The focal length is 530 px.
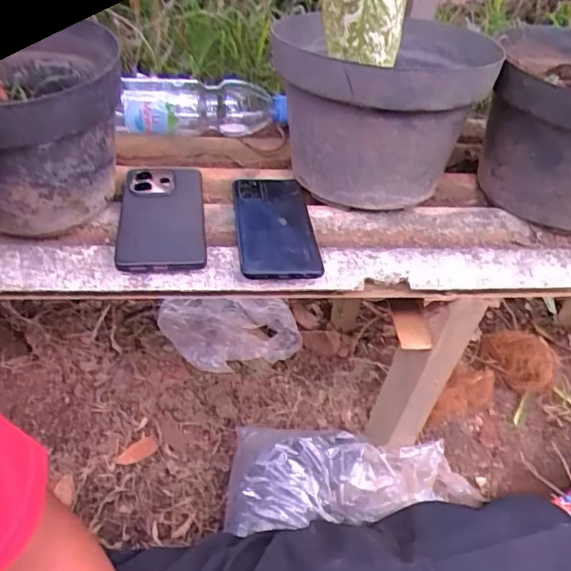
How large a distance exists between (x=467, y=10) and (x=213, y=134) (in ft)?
3.672

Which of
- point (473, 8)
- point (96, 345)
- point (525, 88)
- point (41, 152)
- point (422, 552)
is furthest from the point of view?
point (473, 8)

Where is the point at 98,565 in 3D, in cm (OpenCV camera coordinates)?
(-15.6, 23.3, 44.2)

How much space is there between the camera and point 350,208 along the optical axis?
21.99 inches

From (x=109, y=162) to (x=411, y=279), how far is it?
304mm

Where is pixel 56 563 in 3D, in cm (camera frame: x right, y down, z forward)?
(-18.0, 21.9, 41.8)

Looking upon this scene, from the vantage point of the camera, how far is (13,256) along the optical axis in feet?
1.542

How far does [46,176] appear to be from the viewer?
0.446 metres

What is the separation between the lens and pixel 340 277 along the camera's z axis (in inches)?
19.59

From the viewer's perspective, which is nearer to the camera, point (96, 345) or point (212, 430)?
point (212, 430)

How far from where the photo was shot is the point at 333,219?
55.9 centimetres

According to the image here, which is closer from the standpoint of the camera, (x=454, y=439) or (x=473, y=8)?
(x=454, y=439)

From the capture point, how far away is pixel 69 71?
1.774ft

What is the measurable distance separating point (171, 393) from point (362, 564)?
0.488 meters

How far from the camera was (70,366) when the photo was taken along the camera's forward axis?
0.952m

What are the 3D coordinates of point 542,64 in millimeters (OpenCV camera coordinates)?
(292, -251, 605)

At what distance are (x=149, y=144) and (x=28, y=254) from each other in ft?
0.844

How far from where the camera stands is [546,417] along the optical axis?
3.028 feet

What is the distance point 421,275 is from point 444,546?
13.05 inches

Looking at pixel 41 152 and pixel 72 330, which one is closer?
pixel 41 152

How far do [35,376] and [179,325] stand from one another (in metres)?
0.269

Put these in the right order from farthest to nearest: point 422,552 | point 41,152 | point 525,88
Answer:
point 422,552 > point 525,88 > point 41,152

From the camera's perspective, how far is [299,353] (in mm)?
1034
